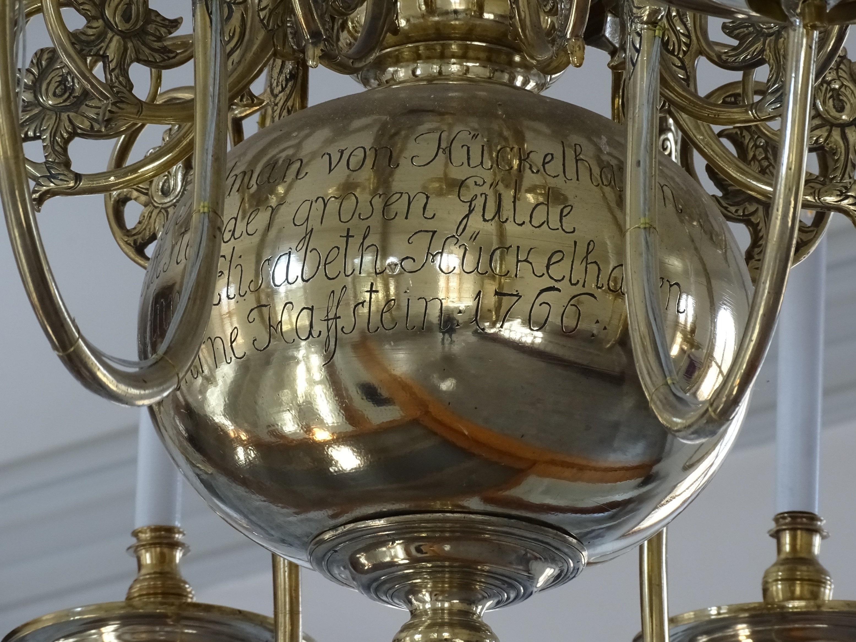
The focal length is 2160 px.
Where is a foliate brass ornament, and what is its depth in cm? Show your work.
Location: (755, 206)
Endpoints: (728, 129), (794, 263)
Apparent size = sqrt((794 - 728)**2 + (263 - 129)**2) = 149 px
Real size ~ 8.2 cm
Distance = focal length * real size / apparent size = 2160 * 8.2 / 149 = 118.9 cm
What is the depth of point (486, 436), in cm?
94.2
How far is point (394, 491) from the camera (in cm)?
95.3
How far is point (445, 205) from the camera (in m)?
0.95
